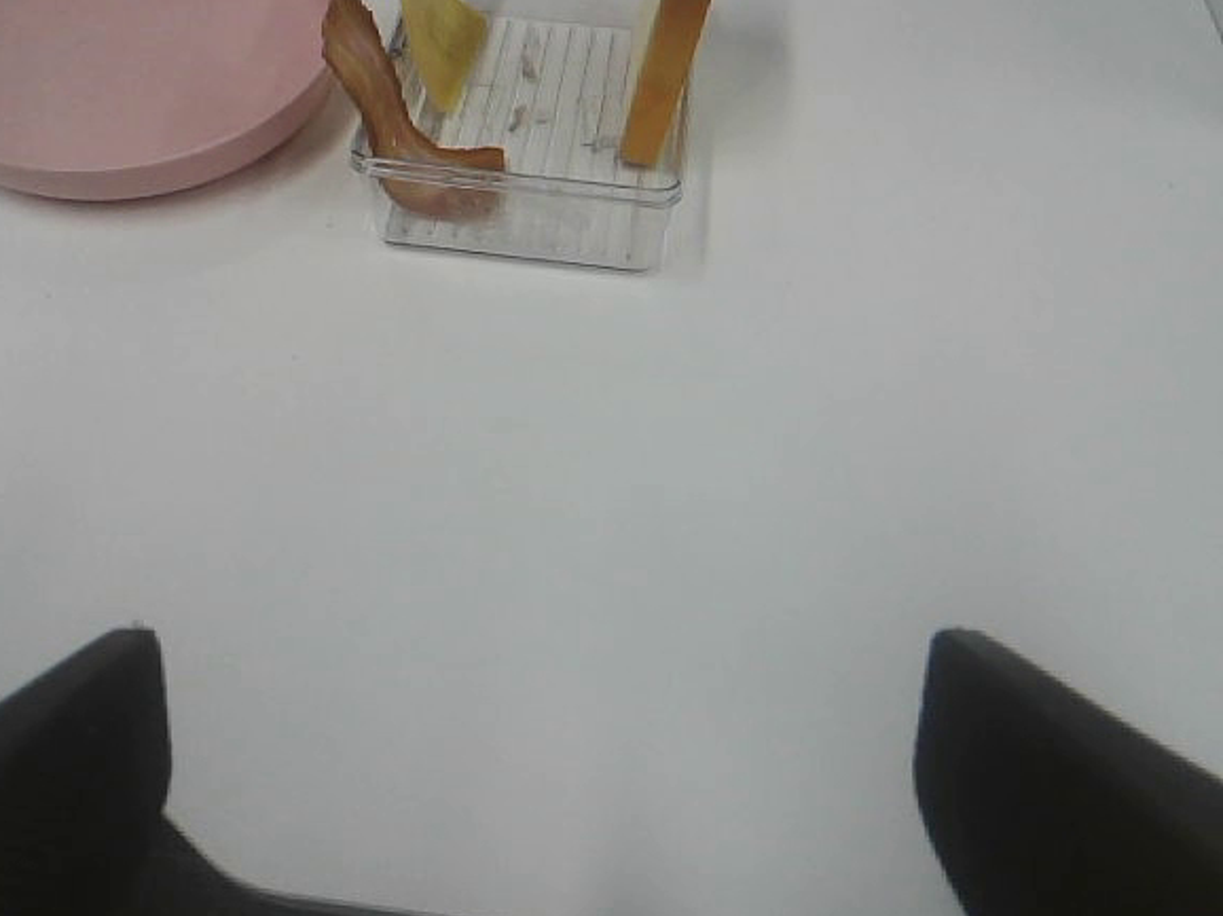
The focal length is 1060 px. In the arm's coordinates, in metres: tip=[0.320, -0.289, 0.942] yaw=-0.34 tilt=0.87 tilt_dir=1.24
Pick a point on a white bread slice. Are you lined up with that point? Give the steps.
White bread slice: pixel (652, 87)
Going straight down, the gripper lands at: (540, 896)
Error right in the image ≈ 0.049 m
Error up in the image ≈ 0.310 m
Image right, in the arm's axes = (cos(yaw), sin(yaw)) = (cos(-0.34), sin(-0.34)) = (0.943, -0.333)
Image up, in the arm's axes = (-sin(yaw), cos(yaw)) = (0.333, 0.943)
Move = error right * image right + error up * image up = 0.049 * (0.943, -0.333) + 0.310 * (0.333, 0.943) = (0.149, 0.276) m
Target = tip + move = (0.320, -0.289) + (0.149, 0.276) = (0.469, -0.013) m
Length of the move = sqrt(0.149^2 + 0.276^2) = 0.314 m
Lined up (within 0.02 m)? 0.314 >= 0.02, so no
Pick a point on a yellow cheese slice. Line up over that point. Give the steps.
Yellow cheese slice: pixel (445, 28)
Going straight down, the gripper lands at: (540, 896)
Error right in the image ≈ -0.042 m
Error up in the image ≈ 0.372 m
Image right, in the arm's axes = (cos(yaw), sin(yaw)) = (cos(-0.34), sin(-0.34)) = (0.943, -0.333)
Image up, in the arm's axes = (-sin(yaw), cos(yaw)) = (0.333, 0.943)
Move = error right * image right + error up * image up = -0.042 * (0.943, -0.333) + 0.372 * (0.333, 0.943) = (0.084, 0.365) m
Target = tip + move = (0.320, -0.289) + (0.084, 0.365) = (0.404, 0.076) m
Length of the move = sqrt(0.084^2 + 0.365^2) = 0.375 m
Already lined up (within 0.02 m)? 0.375 >= 0.02, so no
